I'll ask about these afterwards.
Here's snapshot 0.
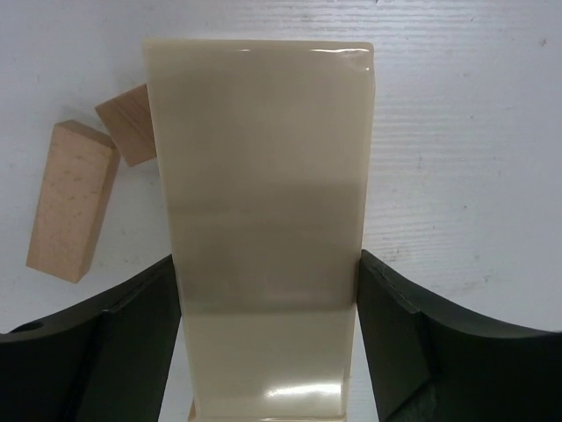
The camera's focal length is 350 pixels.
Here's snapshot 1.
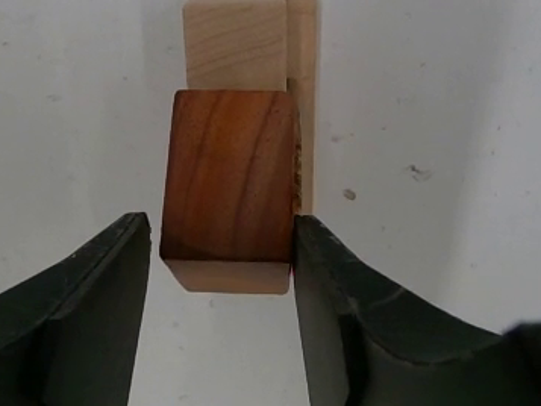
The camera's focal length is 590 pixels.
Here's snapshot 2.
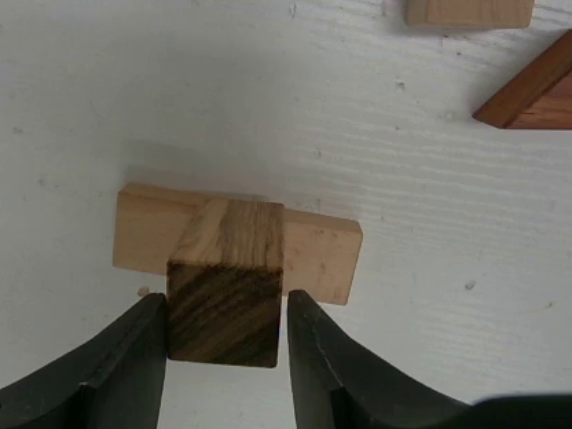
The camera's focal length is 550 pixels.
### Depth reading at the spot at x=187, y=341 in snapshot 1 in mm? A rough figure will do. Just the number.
274

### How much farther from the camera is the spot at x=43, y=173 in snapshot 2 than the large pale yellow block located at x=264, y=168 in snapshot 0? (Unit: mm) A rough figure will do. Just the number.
86

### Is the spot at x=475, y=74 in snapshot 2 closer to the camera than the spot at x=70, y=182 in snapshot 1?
yes

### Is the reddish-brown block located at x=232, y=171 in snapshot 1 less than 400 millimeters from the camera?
yes

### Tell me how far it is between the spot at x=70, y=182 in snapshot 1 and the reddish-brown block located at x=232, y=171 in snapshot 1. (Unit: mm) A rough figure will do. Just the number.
118

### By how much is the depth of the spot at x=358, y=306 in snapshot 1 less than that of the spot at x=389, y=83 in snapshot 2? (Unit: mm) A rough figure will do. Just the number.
105

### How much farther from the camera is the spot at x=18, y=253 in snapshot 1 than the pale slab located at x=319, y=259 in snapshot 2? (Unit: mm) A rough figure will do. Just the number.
54

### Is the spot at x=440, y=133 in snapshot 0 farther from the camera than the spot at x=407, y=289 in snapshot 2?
no

